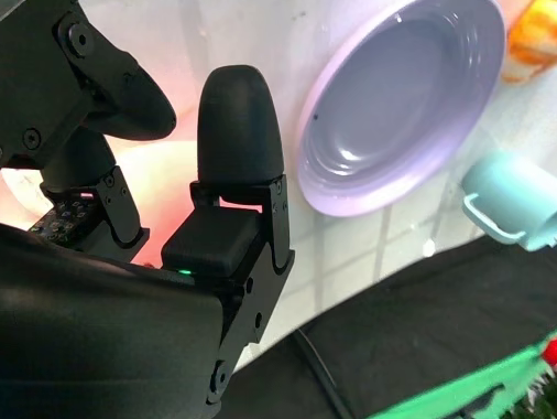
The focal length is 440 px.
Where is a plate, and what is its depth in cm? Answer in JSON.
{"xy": [406, 103], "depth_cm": 36.3}
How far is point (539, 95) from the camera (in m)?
0.46
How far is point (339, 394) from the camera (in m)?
0.74
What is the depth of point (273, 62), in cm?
28.5
